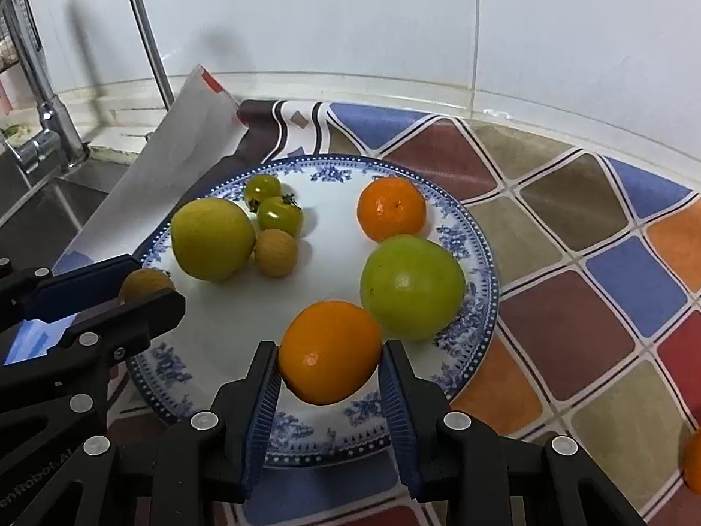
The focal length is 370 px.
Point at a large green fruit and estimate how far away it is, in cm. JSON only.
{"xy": [413, 288], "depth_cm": 15.2}
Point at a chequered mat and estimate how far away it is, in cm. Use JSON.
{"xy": [594, 319], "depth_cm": 16.8}
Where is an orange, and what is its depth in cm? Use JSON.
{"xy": [331, 352], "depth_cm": 10.3}
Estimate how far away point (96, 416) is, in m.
0.08
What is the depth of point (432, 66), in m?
0.24
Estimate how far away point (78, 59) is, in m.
0.41
